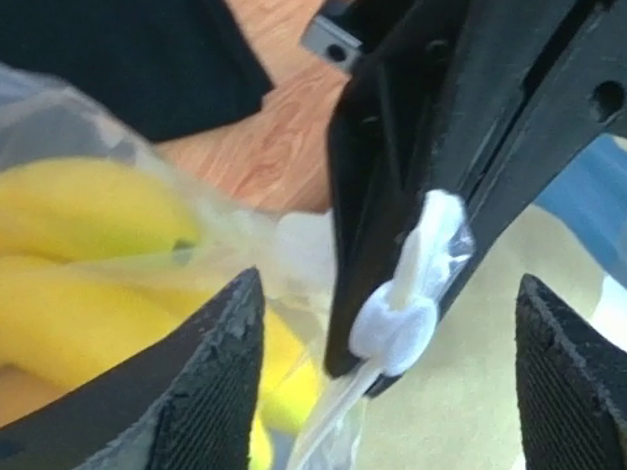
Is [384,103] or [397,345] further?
[384,103]

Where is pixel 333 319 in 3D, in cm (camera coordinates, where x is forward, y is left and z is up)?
(19.0, -0.5, -1.8)

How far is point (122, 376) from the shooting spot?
0.103 metres

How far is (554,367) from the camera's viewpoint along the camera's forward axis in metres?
0.108

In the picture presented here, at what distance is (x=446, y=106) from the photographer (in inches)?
6.93

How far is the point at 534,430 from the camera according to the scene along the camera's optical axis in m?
0.121

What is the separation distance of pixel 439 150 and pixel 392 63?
41 millimetres

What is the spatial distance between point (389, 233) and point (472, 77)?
1.50 inches

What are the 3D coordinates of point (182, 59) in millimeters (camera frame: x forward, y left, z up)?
(536, 81, 111)

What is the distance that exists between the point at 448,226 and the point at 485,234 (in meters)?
0.010

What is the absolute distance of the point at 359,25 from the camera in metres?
0.225

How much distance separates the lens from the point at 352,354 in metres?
0.180

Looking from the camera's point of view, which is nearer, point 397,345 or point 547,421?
point 547,421

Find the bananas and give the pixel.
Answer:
[60,278]

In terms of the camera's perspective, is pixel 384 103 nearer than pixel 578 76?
No

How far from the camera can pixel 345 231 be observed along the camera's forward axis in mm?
203

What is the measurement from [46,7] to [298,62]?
19.1 centimetres

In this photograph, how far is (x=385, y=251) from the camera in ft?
0.601
